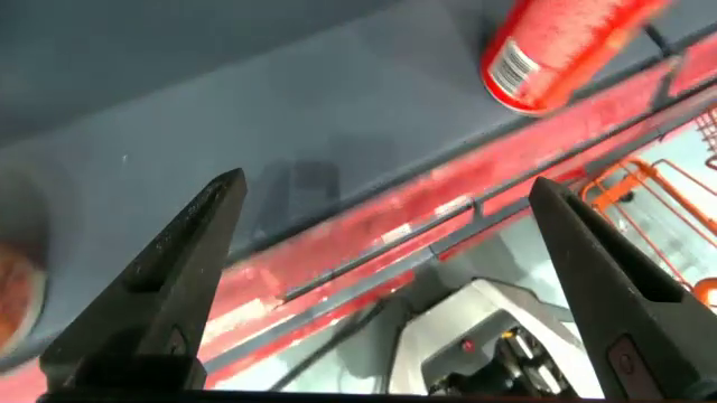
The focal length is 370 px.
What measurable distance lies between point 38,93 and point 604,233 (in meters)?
0.320

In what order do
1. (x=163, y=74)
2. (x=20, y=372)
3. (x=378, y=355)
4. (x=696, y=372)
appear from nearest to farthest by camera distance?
(x=696, y=372) → (x=20, y=372) → (x=163, y=74) → (x=378, y=355)

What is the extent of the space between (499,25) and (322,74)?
5.58 inches

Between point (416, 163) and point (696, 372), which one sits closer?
point (696, 372)

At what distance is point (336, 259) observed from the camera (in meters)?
0.247

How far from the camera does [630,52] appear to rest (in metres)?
0.280

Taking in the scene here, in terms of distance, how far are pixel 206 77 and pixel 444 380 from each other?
34.58 inches

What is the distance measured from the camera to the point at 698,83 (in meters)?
0.309

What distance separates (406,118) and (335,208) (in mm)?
79

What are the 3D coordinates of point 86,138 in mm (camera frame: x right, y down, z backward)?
(-174, -43, -228)

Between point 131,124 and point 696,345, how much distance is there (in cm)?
27.8

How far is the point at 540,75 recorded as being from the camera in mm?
219

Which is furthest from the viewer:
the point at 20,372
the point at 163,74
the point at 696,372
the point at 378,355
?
the point at 378,355

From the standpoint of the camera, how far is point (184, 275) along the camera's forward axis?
3.42 inches

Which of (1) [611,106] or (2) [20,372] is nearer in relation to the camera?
(2) [20,372]

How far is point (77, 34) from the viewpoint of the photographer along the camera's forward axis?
0.825ft

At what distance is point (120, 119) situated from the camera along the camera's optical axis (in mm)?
233

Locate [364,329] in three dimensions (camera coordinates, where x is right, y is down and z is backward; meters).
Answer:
(0.008, 0.372, -1.099)

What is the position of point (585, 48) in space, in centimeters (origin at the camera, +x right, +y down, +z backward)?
(11.8, -8.3, -19.3)

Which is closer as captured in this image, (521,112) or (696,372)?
(696,372)

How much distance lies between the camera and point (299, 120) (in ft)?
0.787

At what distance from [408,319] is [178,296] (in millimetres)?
911

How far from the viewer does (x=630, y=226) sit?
4.048 feet
